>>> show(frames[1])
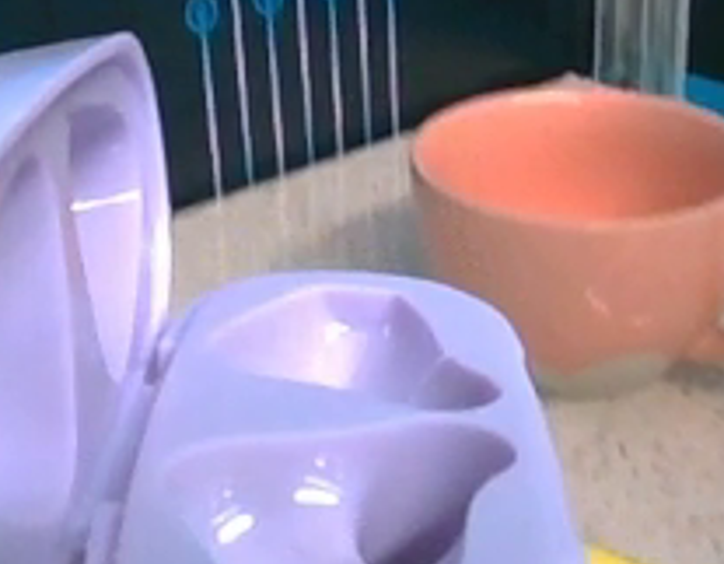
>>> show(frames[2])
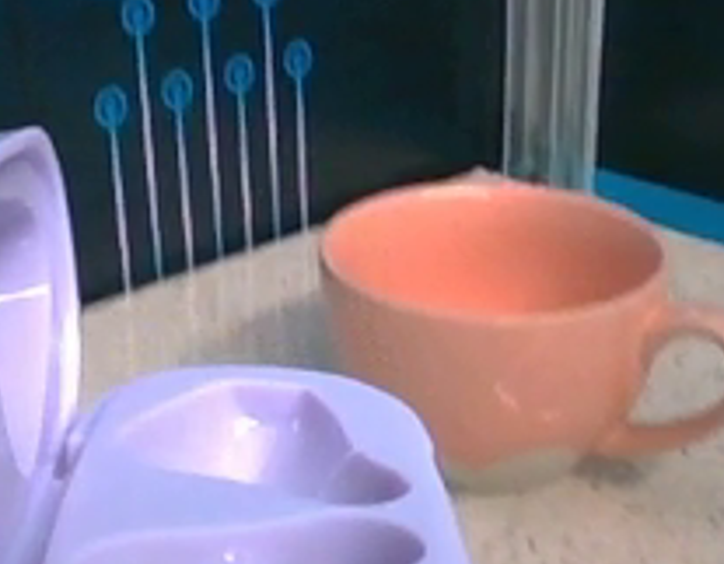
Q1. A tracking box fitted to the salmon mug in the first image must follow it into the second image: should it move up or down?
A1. down

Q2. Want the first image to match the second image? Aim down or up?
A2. up

